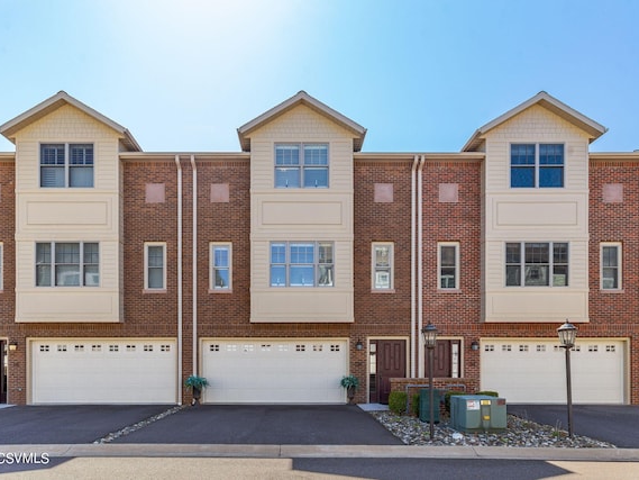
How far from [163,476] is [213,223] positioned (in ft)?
28.5

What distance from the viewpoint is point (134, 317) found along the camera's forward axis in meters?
15.2

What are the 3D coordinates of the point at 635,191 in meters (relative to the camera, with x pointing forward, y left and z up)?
(15.78, -10.16, 1.55)

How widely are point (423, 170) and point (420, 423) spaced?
7.85 metres

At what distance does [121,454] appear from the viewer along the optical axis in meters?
9.35

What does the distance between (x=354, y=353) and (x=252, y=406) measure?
11.7 feet

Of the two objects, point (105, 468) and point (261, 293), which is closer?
point (105, 468)

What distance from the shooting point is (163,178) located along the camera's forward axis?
15567 mm

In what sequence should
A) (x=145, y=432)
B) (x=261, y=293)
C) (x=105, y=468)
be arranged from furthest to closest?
(x=261, y=293), (x=145, y=432), (x=105, y=468)

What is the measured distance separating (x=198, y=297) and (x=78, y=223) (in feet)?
14.2

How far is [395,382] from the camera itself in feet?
43.4

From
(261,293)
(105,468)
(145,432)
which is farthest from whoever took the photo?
(261,293)

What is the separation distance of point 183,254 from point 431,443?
30.6 ft

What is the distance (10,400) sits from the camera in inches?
589

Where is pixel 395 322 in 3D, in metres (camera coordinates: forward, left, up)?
(15.50, -2.44, -2.62)

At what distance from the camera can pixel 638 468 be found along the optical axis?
29.9ft

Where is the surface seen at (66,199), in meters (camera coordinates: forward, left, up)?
(14.83, 7.83, 1.25)

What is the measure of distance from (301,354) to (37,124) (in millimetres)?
11021

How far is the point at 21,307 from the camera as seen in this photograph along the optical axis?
14.7m

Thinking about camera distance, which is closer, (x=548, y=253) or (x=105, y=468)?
(x=105, y=468)

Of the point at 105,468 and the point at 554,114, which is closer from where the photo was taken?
the point at 105,468

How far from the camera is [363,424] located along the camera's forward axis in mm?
11985

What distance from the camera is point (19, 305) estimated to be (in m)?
14.7
